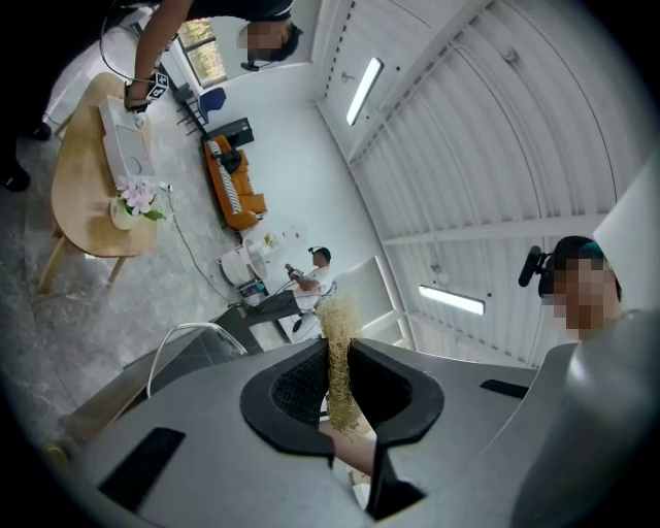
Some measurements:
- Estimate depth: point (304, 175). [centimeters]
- about 295.2 cm
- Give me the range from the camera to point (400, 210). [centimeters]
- about 259.6 cm
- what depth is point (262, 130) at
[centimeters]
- about 261.6 cm
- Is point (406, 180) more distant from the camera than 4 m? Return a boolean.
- false
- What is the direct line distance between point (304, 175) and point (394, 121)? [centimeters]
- about 194.4 cm
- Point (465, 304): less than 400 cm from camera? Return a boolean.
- true
